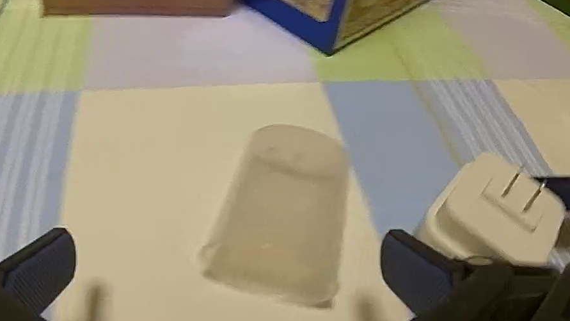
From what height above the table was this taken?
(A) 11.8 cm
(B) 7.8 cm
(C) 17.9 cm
C
